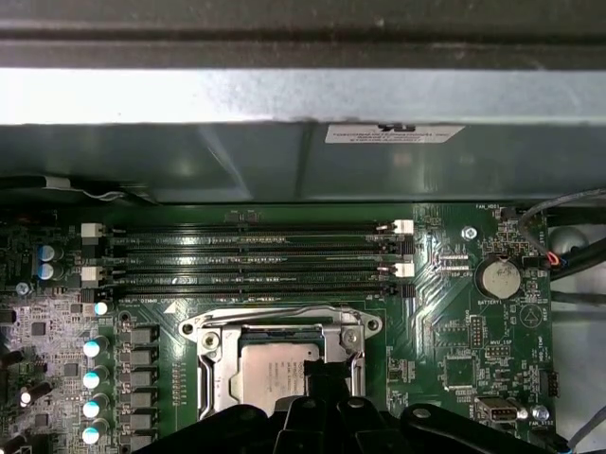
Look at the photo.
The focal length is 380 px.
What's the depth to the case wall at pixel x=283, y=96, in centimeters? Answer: 4.5 cm.
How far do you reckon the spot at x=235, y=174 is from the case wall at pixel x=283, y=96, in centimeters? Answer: 9.1 cm.
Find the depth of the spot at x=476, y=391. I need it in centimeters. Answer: 19.4 cm.
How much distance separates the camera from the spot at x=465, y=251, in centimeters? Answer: 19.7 cm.
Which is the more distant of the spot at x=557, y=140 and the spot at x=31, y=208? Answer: The spot at x=31, y=208.
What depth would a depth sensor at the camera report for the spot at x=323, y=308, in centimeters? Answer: 18.9 cm.
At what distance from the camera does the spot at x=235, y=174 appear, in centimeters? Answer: 13.3 cm.
